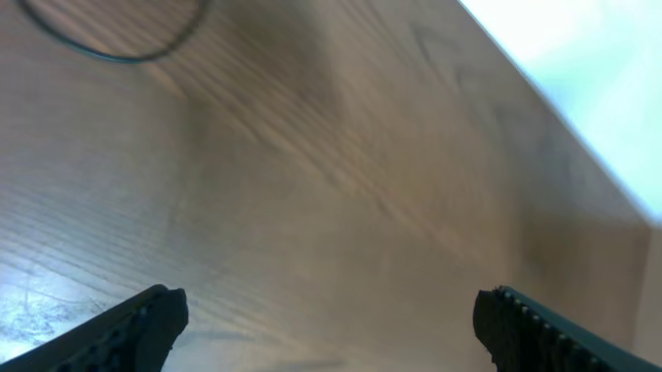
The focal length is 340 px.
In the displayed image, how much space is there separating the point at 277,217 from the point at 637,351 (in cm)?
97.5

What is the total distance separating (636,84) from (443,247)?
40.1cm

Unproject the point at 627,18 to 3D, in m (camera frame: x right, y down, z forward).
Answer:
(0.384, -0.221, 0.436)

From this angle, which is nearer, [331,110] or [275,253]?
[275,253]

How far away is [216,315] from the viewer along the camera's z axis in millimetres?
323

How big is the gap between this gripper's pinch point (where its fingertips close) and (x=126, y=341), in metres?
0.050

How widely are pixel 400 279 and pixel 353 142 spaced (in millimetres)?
191

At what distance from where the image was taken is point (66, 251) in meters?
0.265

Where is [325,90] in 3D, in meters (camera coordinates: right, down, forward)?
(-0.010, -0.110, 0.386)

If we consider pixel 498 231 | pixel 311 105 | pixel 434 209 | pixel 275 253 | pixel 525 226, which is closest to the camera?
pixel 275 253

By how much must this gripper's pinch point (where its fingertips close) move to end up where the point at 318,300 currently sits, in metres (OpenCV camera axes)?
(-0.017, 0.095, 0.284)

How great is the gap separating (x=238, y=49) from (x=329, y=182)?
169 millimetres

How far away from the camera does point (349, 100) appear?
40.2 centimetres

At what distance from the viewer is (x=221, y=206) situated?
32.6cm

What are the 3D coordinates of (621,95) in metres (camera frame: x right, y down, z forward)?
(0.474, -0.150, 0.549)

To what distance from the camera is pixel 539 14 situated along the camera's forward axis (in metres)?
0.476

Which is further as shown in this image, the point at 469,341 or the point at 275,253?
the point at 469,341

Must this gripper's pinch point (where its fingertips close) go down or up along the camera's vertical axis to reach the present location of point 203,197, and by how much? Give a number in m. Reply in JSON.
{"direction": "up", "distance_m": 0.023}

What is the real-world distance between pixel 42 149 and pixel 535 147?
2.259 feet

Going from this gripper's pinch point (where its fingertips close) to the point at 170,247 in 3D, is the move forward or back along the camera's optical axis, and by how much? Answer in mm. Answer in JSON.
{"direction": "forward", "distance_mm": 208}

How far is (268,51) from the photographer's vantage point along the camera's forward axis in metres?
0.352

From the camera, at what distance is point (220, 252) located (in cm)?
32.5

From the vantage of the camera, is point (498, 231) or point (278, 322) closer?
point (278, 322)

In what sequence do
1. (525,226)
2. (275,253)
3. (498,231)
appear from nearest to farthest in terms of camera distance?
(275,253)
(498,231)
(525,226)

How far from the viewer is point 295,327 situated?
0.364 metres

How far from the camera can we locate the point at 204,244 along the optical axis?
31.8cm

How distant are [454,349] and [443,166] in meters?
0.271
